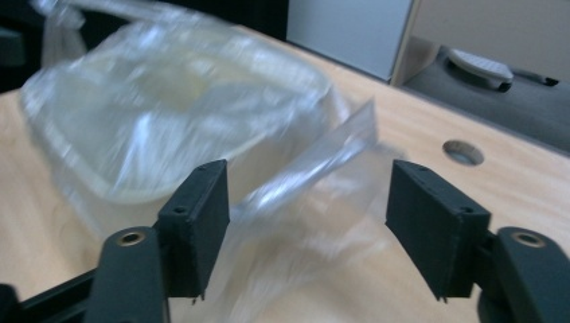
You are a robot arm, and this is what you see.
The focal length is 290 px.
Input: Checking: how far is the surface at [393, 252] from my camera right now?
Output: 0.267 m, roughly.
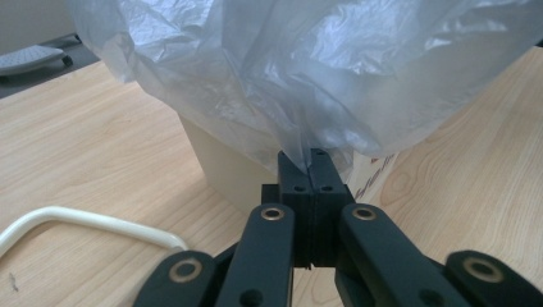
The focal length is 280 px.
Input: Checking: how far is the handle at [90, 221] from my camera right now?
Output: 0.226 m, roughly.
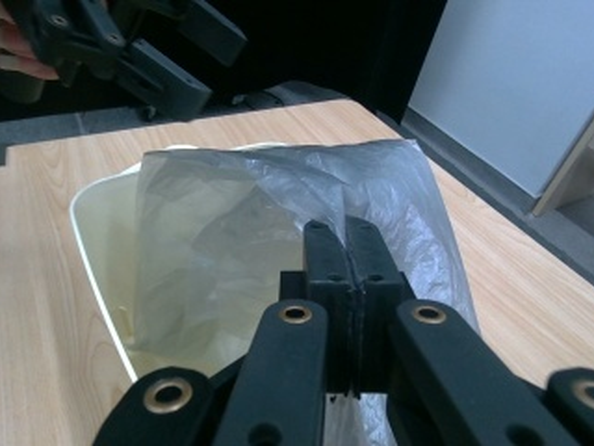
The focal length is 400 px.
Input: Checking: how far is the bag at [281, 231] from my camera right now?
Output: 0.133 m, roughly.
